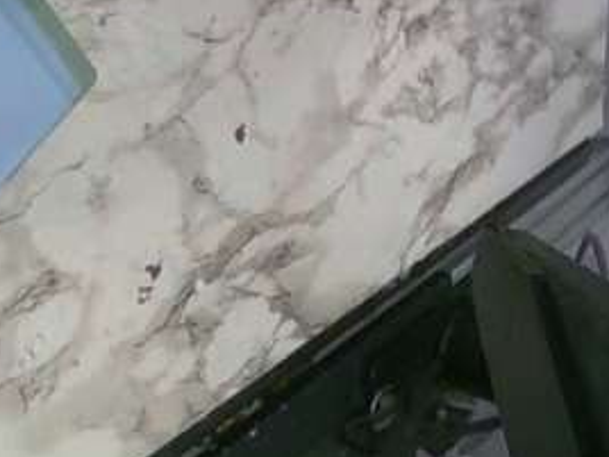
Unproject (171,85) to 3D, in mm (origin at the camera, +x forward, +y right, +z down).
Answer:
(393, -60, -64)

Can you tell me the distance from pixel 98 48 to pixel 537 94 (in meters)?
0.424

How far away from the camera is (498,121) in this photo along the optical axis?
0.650 meters

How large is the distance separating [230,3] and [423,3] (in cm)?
16.8

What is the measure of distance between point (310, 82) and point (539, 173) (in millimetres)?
328

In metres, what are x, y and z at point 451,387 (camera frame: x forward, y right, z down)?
(0.649, 0.102, 0.111)

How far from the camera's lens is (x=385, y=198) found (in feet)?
1.820

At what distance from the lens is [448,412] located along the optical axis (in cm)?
67.0

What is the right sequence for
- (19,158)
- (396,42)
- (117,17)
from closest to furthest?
(19,158) < (117,17) < (396,42)

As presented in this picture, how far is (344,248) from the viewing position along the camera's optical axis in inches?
20.93

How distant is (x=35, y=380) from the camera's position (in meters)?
0.377

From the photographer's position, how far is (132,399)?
0.426 metres

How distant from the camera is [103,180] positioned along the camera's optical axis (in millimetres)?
378

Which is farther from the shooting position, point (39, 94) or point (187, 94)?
point (187, 94)

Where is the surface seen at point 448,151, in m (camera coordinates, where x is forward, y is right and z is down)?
(0.602, 0.096, -0.053)

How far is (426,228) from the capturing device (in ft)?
1.973

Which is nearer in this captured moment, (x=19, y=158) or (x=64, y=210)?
(x=19, y=158)

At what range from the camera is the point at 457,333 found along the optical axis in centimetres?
62.9

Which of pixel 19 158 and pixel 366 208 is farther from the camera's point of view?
pixel 366 208

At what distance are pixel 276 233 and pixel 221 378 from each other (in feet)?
0.264

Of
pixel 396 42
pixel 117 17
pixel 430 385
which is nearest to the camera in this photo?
pixel 117 17

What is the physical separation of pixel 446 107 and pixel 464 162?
5.2 cm

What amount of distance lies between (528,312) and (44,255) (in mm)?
272
